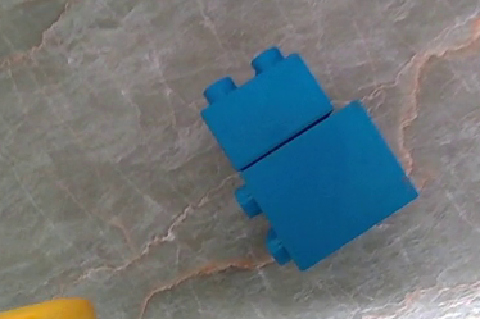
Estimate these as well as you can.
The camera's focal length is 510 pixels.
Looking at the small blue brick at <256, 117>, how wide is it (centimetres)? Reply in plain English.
Side to side, the width of the small blue brick at <256, 117> is about 1.9 centimetres.

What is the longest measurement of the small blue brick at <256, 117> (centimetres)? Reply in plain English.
Physically, the small blue brick at <256, 117> is about 3.1 centimetres in length.

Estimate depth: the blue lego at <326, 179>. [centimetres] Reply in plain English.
In this image, the depth of the blue lego at <326, 179> is roughly 13.6 centimetres.

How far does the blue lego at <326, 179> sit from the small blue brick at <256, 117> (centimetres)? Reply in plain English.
Measured in 3D, the distance from the small blue brick at <256, 117> to the blue lego at <326, 179> is 2.6 centimetres.

